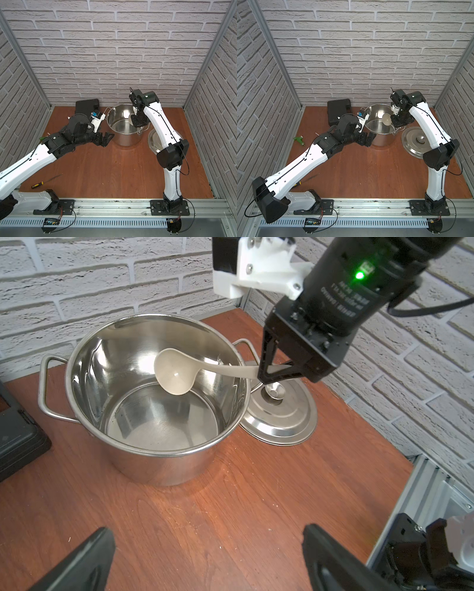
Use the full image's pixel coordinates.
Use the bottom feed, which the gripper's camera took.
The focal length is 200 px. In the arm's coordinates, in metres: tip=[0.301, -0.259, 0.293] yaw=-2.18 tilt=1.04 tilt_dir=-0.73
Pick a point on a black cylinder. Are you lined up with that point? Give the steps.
Black cylinder: pixel (339, 288)
Where the gripper would land if lowered straight down: (174, 546)
Error right in the image ~ 0.084 m
Error up in the image ~ 0.142 m
Image right, in the arm's axes = (cos(yaw), sin(yaw)) = (cos(-2.18), sin(-2.18)) = (-0.572, -0.820)
Image up, in the arm's axes = (-sin(yaw), cos(yaw)) = (0.820, -0.572)
Move = error right * image right + error up * image up = 0.084 * (-0.572, -0.820) + 0.142 * (0.820, -0.572) = (0.068, -0.150) m
Goal = tip + move = (0.301, -0.259) + (0.068, -0.150) = (0.369, -0.409) m
Distance to move = sqrt(0.068**2 + (-0.150)**2) = 0.165 m
Lined up (within 0.02 m)? 0.165 >= 0.02, so no
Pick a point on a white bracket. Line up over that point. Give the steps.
White bracket: pixel (261, 264)
Where the gripper would land if lowered straight down: (174, 546)
Error right in the image ~ 0.040 m
Error up in the image ~ 0.193 m
Image right, in the arm's axes = (cos(yaw), sin(yaw)) = (cos(-2.18), sin(-2.18)) = (-0.572, -0.820)
Image up, in the arm's axes = (-sin(yaw), cos(yaw)) = (0.820, -0.572)
Move = error right * image right + error up * image up = 0.040 * (-0.572, -0.820) + 0.193 * (0.820, -0.572) = (0.135, -0.143) m
Goal = tip + move = (0.301, -0.259) + (0.135, -0.143) = (0.436, -0.402) m
Distance to move = sqrt(0.135**2 + (-0.143)**2) = 0.197 m
Already lined up (within 0.02 m)? 0.197 >= 0.02, so no
